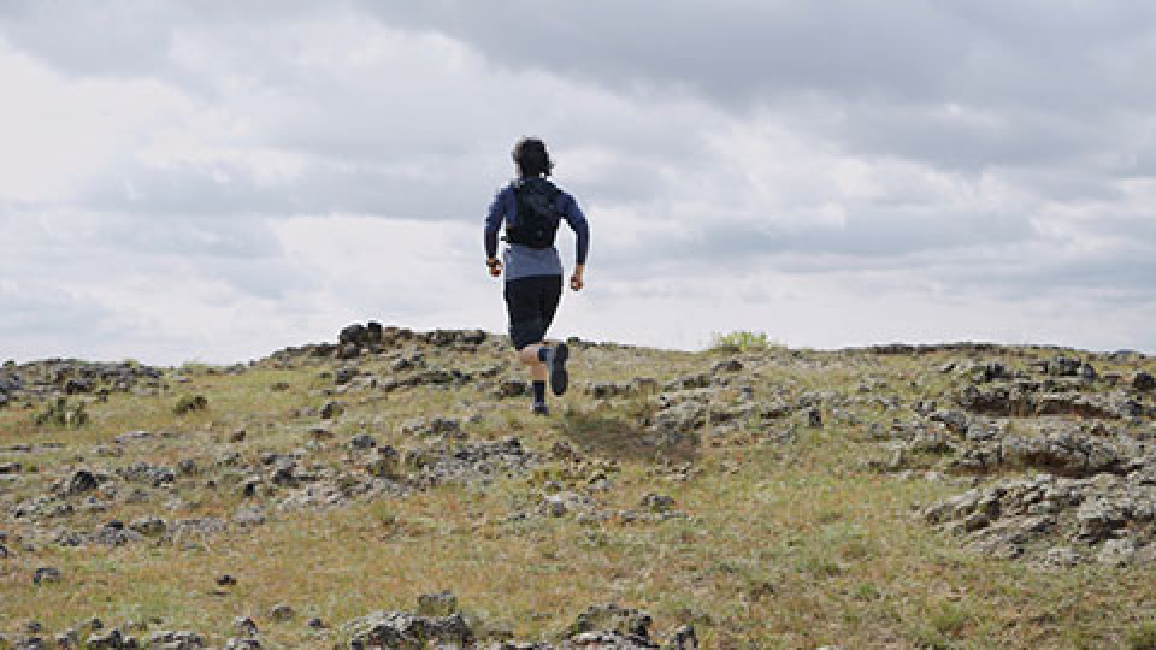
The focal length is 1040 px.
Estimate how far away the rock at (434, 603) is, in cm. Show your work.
Opposite edges: (416, 607), (457, 600)
True span ≈ 34.3 cm
Span in the image = sqrt((457 - 416)^2 + (607 - 600)^2) = 42 px
Distance from the camera = focal length * true span / span in the image = 1040 * 34.3 / 42 = 849.3 cm
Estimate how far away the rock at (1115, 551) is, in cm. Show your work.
Opposite edges: (1096, 554), (1137, 551)
True span ≈ 35.9 cm
Span in the image = sqrt((1137 - 1096)^2 + (554 - 551)^2) = 41 px
Distance from the camera = focal length * true span / span in the image = 1040 * 35.9 / 41 = 910.6 cm
